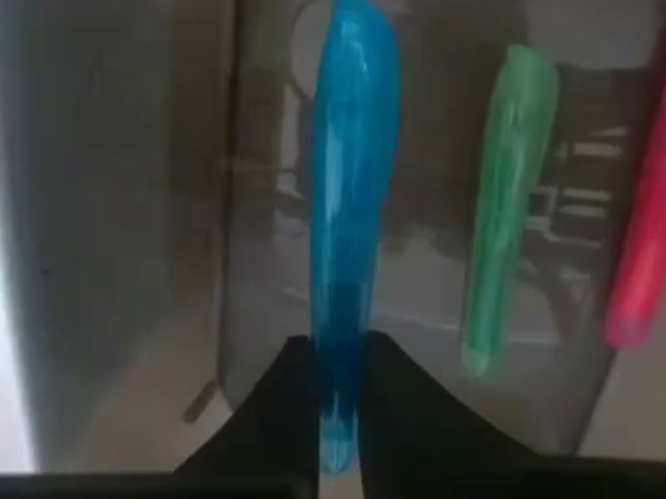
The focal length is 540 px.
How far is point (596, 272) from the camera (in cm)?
15.0
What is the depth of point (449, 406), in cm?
7.4
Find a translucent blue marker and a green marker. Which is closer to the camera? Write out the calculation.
Translucent blue marker: at (357, 97), depth ~ 9.5 cm
Green marker: at (527, 84), depth ~ 13.0 cm
Depths: 9.5 < 13.0
Closer to the camera: translucent blue marker
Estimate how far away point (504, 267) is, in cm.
14.8
